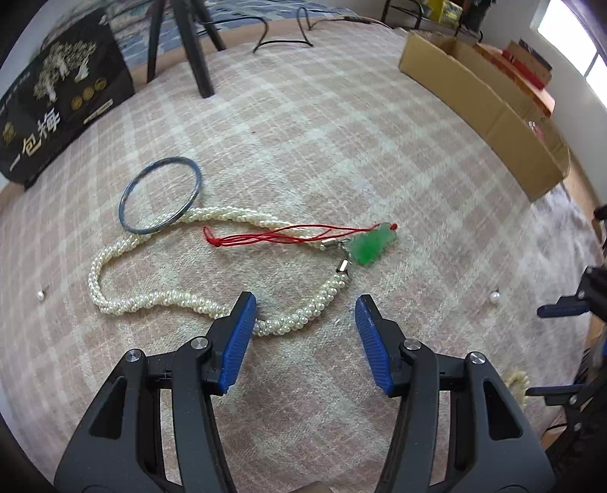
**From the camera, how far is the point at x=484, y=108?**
Roughly 17 cm.

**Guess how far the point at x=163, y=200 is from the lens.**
About 14 cm from the camera.

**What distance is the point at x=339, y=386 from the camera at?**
That's 11 cm.

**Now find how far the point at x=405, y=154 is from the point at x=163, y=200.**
I'd say 19 cm.

